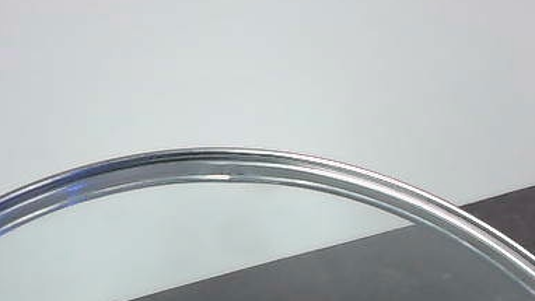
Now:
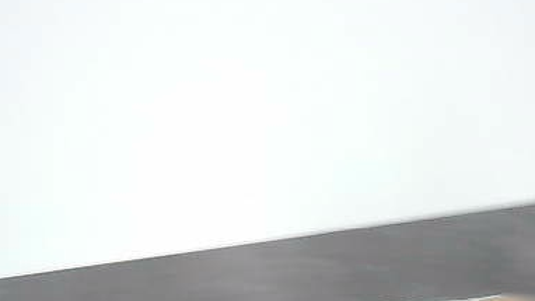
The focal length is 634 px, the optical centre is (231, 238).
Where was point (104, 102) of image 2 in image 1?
hidden
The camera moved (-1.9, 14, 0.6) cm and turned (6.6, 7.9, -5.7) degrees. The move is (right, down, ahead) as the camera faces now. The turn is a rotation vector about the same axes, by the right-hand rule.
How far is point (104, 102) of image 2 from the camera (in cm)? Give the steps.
Same point in image 1: hidden, so can't triangulate
Depth by eye ≈ 76.4 cm
